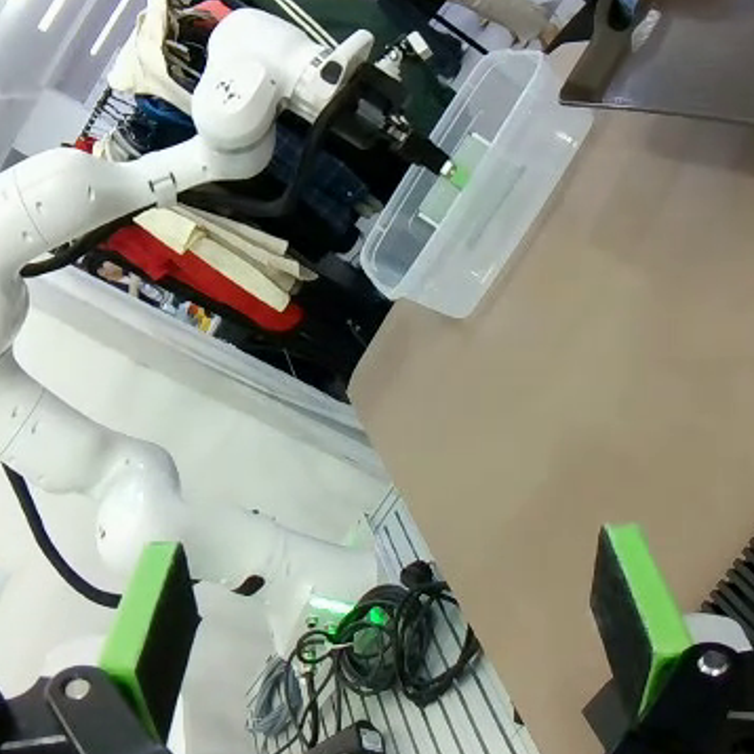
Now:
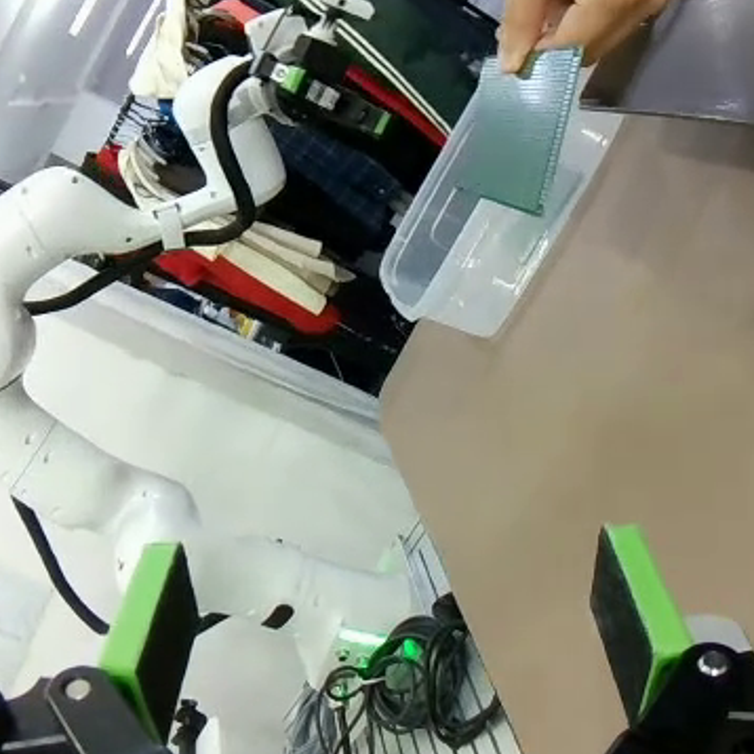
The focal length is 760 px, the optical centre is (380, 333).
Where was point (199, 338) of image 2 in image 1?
[162, 331]
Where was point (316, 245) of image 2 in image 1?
[283, 244]
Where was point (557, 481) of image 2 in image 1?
[528, 440]
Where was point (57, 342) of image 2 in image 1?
[34, 324]
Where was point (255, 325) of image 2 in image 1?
[215, 322]
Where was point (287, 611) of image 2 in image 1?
[258, 581]
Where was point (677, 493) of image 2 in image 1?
[640, 442]
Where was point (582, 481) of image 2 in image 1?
[552, 438]
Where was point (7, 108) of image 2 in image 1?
out of view
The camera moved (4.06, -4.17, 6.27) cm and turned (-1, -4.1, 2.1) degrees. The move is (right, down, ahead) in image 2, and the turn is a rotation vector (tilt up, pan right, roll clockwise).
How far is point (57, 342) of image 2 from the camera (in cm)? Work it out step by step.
In image 1: (34, 324)
Lens distortion: too large to triangulate
Estimated depth ≈ 185.0 cm
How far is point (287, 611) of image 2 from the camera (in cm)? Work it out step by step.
In image 1: (258, 581)
Lens distortion: too large to triangulate
Estimated depth ≈ 92.4 cm
